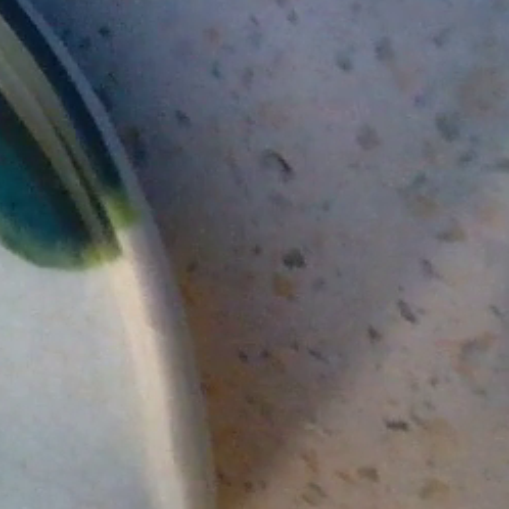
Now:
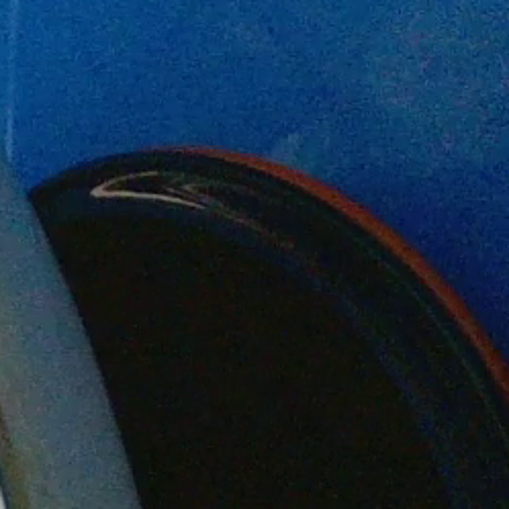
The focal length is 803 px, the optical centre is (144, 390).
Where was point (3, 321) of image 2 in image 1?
moved
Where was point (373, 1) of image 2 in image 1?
out of view
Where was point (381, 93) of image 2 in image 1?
out of view
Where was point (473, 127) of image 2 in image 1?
out of view
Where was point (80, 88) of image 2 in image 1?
out of view
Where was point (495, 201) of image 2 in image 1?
out of view
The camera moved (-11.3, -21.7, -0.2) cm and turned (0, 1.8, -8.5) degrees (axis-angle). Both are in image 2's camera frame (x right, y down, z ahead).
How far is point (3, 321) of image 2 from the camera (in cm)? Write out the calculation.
Same point in image 1: it moved, so can't triangulate
Estimated depth ≈ 6.0 cm
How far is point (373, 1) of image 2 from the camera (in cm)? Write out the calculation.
Same point in image 1: out of view, so can't triangulate
Estimated depth ≈ 13.3 cm
